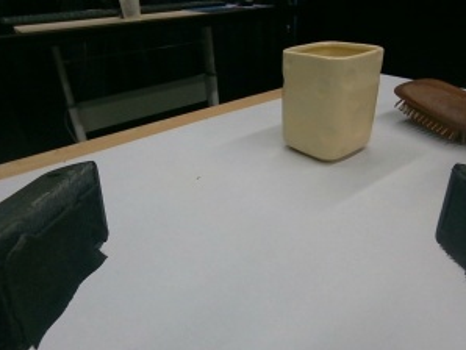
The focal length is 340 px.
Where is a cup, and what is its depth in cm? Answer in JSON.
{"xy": [332, 69], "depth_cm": 31.3}
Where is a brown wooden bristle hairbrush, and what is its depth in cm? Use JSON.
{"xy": [444, 108], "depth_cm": 39.4}
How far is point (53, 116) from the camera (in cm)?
155.5
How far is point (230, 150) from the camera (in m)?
0.412
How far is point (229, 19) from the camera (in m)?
1.256
